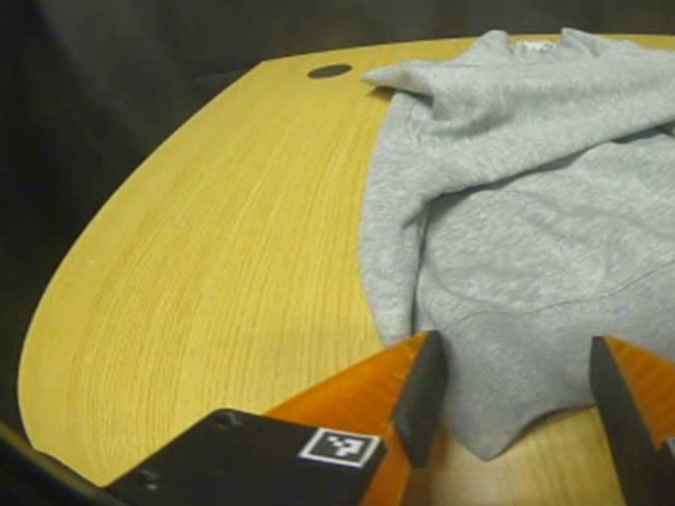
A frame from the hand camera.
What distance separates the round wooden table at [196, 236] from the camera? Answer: About 27.5cm.
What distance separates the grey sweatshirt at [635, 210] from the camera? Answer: About 18.7cm.
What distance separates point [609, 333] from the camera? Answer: About 14.1cm.
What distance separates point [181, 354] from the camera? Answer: About 20.0cm.
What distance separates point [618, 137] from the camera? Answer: About 24.4cm.
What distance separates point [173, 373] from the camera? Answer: About 19.1cm.
